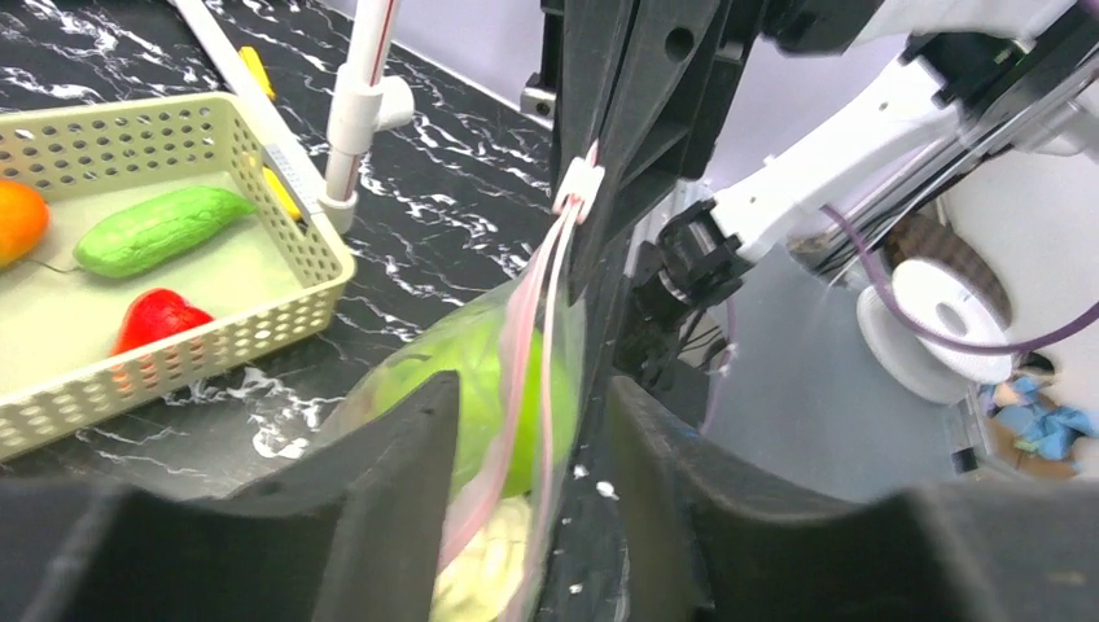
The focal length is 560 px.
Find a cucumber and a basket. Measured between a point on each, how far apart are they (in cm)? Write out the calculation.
Cucumber: at (170, 223), depth ≈ 42.4 cm
Basket: at (112, 154), depth ≈ 43.5 cm
Difference across the image ≈ 7.8 cm
Depth difference = 43.5 - 42.4 = 1.1 cm
Distance = √(difference across the image² + depth difference²) = √(7.8² + 1.1²) = 7.9 cm
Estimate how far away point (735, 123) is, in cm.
76.2
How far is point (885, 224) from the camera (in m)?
0.76
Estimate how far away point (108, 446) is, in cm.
36.9
